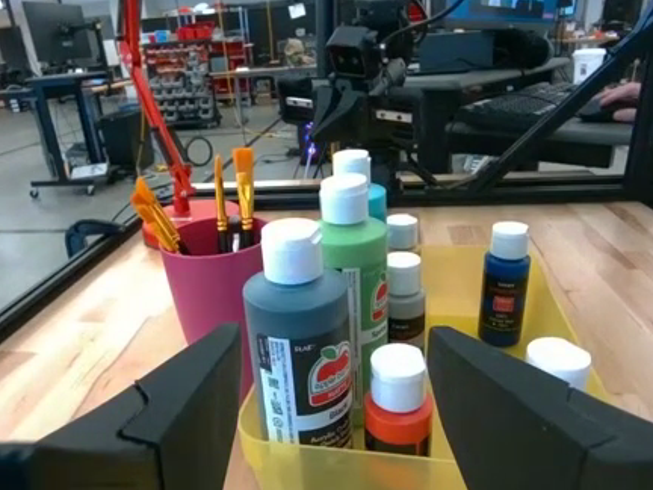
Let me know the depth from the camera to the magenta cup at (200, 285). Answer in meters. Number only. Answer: 0.318
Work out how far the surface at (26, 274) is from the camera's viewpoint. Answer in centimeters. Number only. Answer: 216.5
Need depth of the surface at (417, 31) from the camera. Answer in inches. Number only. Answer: 22.4
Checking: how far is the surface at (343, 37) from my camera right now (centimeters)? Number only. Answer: 54.1
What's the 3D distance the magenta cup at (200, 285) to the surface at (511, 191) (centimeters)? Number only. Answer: 55.5
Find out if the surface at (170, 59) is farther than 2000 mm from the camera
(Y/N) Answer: Y
